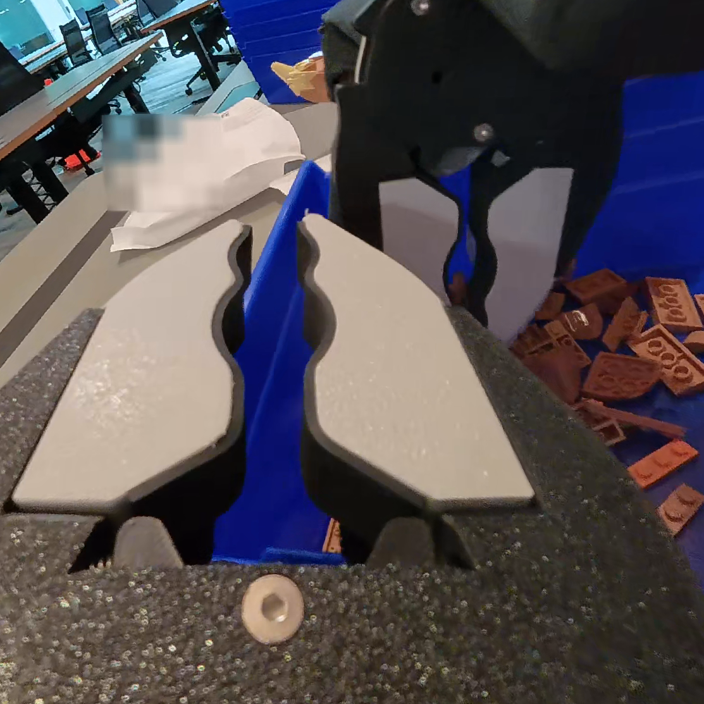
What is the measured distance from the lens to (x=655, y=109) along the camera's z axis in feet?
0.77

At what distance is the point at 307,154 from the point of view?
1.733ft

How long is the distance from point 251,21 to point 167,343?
92.0 centimetres

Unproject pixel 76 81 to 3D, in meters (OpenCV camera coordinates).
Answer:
(-1.449, -1.415, 2.271)

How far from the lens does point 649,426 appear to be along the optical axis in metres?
0.22

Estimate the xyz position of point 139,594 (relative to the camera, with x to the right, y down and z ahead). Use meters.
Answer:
(-0.022, 0.023, 0.053)

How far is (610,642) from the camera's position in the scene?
2.39 inches

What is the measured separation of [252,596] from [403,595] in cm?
1.5

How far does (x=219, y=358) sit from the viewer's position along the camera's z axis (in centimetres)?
8.3

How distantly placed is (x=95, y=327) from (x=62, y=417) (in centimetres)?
2.0

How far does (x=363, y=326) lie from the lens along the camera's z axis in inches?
3.64

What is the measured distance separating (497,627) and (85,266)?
555 mm

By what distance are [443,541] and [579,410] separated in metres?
0.18

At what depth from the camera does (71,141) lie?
239.9cm

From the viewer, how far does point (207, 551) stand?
0.548 feet

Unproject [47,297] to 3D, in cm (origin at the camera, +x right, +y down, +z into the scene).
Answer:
(-31.9, -5.7, 48.5)

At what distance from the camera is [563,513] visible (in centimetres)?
7.1
